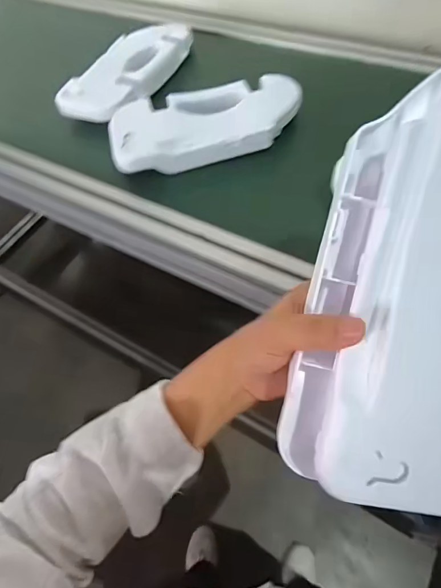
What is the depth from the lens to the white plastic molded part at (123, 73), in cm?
63.4
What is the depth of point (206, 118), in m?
0.52
